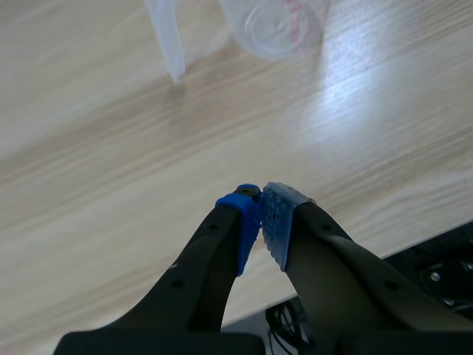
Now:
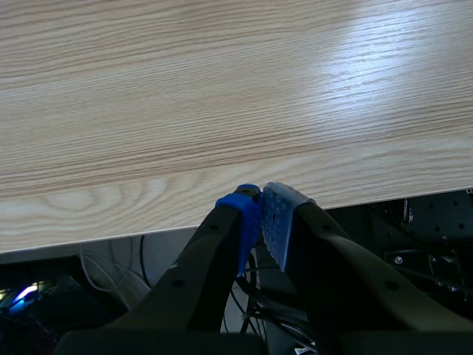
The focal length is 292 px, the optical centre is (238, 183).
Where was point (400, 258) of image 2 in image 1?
[436, 274]
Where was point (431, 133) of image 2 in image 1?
[425, 174]
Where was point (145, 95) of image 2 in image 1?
[157, 206]
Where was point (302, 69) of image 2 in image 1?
[291, 146]
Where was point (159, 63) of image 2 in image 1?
[162, 173]
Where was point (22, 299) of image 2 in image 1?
out of view
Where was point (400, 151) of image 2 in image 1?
[403, 199]
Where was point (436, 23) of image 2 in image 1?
[395, 76]
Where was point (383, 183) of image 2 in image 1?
[397, 233]
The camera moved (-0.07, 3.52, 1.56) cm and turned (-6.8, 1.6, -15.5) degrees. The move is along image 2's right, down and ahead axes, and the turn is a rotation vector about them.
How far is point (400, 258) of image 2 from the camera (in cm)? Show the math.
In image 1: (436, 274)
Lens distortion: small
Corrected for the turn = (436, 274) rotated by (6.8, -1.6, 15.5) degrees = (392, 282)
Disparity in y = 282 - 258 = 24 px
Pixels from centre = 282 - 183 = 99 px
Depth = (focal length * move down - pixels from centre * move ahead) / disparity = (292 * 3.52 - 99 * 1.56) / 24 = (1027.84 - 154.44) / 24 = 873.4 / 24 = 36.4 cm
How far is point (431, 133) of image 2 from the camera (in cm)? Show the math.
In image 1: (425, 174)
Lens distortion: small
Corrected for the turn = (425, 174) rotated by (6.8, -1.6, 15.5) degrees = (414, 189)
Disparity in y = 189 - 133 = 56 px
Pixels from centre = 189 - 183 = 6 px
Depth = (focal length * move down - pixels from centre * move ahead) / disparity = (292 * 3.52 - 6 * 1.56) / 56 = (1027.84 - 9.36) / 56 = 1018.48 / 56 = 18.2 cm
